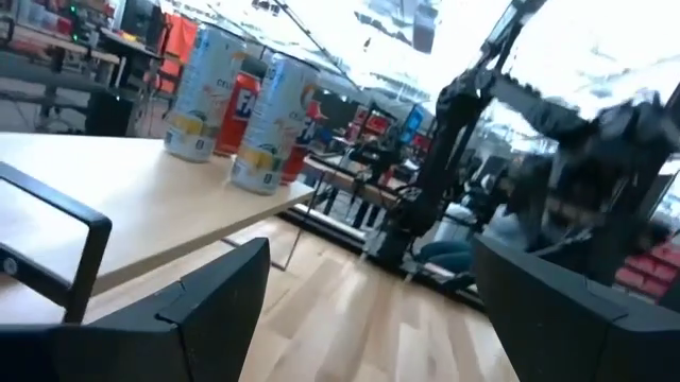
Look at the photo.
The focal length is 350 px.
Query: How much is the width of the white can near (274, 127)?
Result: 2.2 inches
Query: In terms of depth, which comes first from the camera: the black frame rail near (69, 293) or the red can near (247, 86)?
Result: the black frame rail
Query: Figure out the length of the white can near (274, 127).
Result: 6.0 inches
